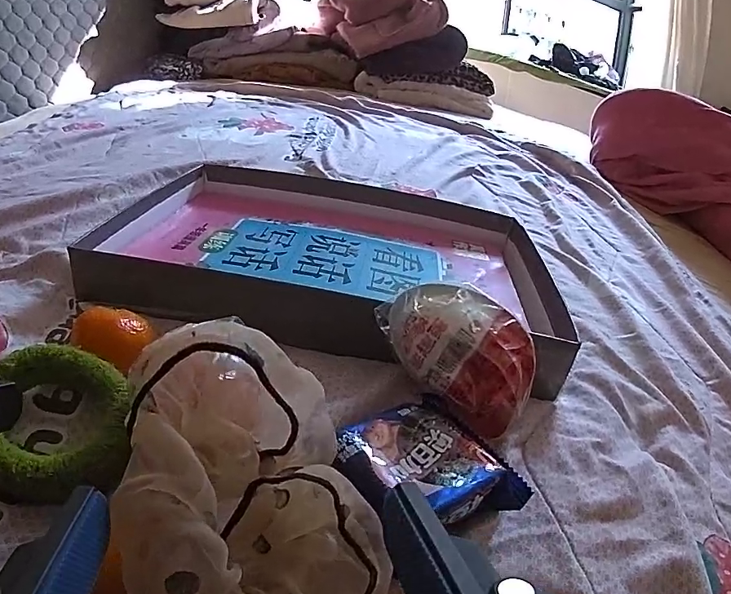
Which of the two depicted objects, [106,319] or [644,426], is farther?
[644,426]

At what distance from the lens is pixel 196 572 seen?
0.10 meters

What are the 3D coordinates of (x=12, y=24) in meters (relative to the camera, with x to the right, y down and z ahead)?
(-0.676, -0.612, 0.740)

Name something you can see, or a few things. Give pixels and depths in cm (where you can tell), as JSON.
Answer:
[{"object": "shallow dark box", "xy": [553, 313], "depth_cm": 31.2}, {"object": "blue snack packet", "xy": [427, 462], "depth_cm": 17.9}, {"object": "cream scrunchie", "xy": [245, 526], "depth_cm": 12.6}, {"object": "green fuzzy ring", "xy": [59, 443]}]

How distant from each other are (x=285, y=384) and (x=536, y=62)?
3228 millimetres

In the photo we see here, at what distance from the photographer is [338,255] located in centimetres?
37.3

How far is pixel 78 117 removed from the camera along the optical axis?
705mm

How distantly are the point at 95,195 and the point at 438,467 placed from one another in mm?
398

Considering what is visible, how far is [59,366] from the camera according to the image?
0.19m

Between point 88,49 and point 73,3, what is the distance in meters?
0.14

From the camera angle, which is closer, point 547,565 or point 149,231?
point 547,565

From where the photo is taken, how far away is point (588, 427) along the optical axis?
249 millimetres

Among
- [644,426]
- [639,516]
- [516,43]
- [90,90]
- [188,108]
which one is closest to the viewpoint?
[639,516]

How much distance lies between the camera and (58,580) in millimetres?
66

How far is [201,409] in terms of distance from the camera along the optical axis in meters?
0.13

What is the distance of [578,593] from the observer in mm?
159

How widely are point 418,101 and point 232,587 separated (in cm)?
131.6

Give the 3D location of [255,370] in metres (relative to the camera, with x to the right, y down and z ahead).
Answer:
(-0.031, 0.021, 0.137)
